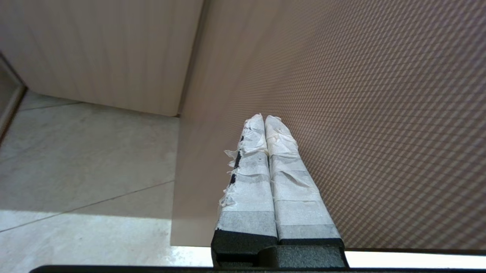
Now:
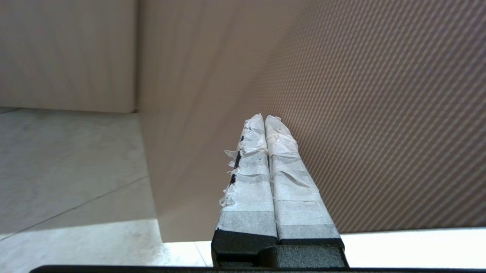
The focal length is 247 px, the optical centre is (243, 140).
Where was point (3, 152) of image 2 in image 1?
[62, 139]
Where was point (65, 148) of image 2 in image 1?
[112, 142]
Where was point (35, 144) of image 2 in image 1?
[88, 135]
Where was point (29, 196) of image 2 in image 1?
[76, 181]
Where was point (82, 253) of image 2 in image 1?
[113, 241]
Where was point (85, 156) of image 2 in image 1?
[129, 152]
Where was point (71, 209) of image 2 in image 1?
[110, 199]
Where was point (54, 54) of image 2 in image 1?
[120, 57]
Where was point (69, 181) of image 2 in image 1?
[112, 173]
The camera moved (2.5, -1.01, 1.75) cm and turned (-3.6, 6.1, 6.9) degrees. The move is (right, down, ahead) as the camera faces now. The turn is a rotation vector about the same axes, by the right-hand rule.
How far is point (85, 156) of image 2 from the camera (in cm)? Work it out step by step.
Same point in image 1: (129, 152)
Lens distortion: small
Corrected for the turn = (129, 152) rotated by (3.6, -6.1, -6.9) degrees = (97, 153)
Parallax in x = 97 - 85 = 12 px
Pixels from centre = 97 - 243 = -146 px
Depth = (focal length * move right - pixels from centre * move ahead) / parallax = (247 * 2.5 - (-146) * 1.75) / 12 = (617.5 - (-255.5)) / 12 = 873 / 12 = 72.8 cm
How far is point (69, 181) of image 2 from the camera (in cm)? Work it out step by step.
Same point in image 1: (112, 173)
Lens distortion: small
Corrected for the turn = (112, 173) rotated by (3.6, -6.1, -6.9) degrees = (82, 177)
Parallax in x = 82 - 69 = 13 px
Pixels from centre = 82 - 243 = -161 px
Depth = (focal length * move right - pixels from centre * move ahead) / parallax = (247 * 2.5 - (-161) * 1.75) / 13 = (617.5 - (-281.75)) / 13 = 899.25 / 13 = 69.2 cm
